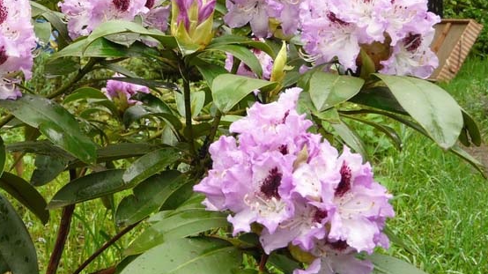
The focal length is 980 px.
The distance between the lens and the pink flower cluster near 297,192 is 30.2 inches.
